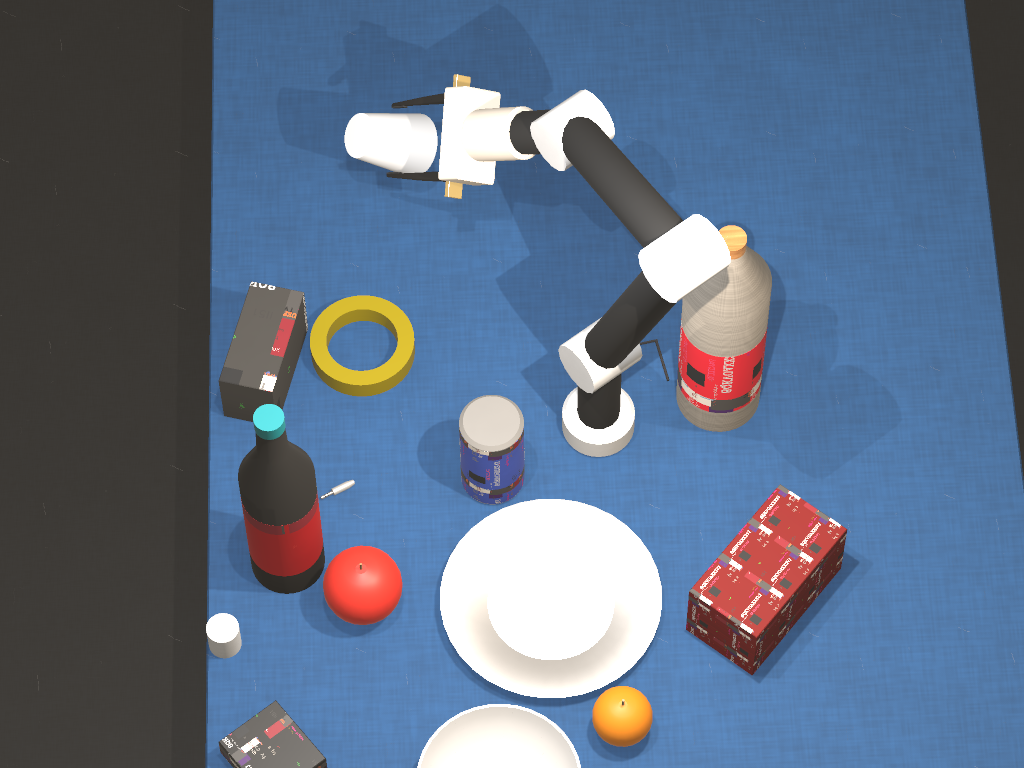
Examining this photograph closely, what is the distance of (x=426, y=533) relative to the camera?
362.7 cm

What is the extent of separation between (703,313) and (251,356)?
1.603 ft

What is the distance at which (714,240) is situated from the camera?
126.29 inches

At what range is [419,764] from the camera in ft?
11.325

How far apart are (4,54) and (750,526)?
1.634m

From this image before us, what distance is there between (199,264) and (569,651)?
1.196m

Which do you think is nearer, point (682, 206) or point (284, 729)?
point (284, 729)

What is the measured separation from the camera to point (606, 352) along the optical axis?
3479 mm

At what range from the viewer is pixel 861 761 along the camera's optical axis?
349.6 cm

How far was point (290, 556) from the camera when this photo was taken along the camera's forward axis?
352.3 cm

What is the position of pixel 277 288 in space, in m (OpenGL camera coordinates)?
(-0.247, 0.100, -3.688)

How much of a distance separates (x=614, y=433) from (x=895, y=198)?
443 mm

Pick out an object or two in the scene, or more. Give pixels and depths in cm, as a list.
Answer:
- box (765, 579): 349.9 cm
- cylinder (223, 635): 353.1 cm

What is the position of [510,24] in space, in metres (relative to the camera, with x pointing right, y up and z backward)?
(-0.002, 0.405, -3.949)

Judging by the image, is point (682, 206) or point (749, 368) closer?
point (749, 368)

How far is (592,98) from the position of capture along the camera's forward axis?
3.492m

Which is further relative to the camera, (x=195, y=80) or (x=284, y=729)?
(x=195, y=80)

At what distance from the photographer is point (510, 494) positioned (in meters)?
3.632
